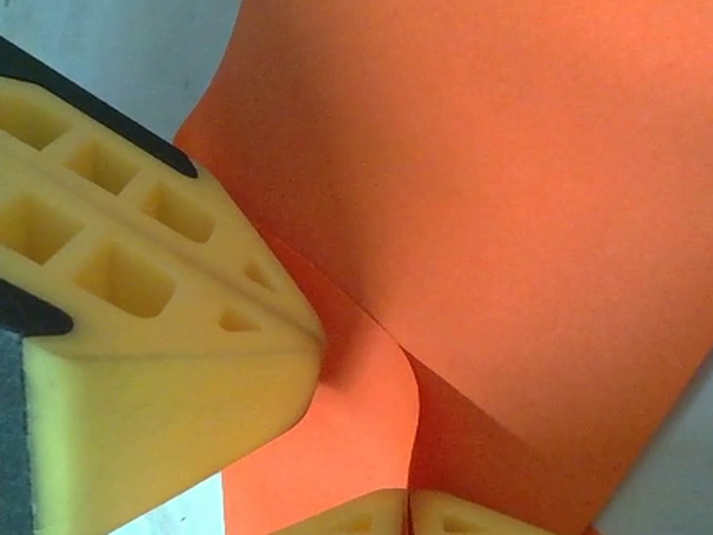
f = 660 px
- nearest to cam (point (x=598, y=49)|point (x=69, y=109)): Point (x=598, y=49).
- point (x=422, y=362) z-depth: 9.4 centimeters.
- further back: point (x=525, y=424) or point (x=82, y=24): Point (x=82, y=24).
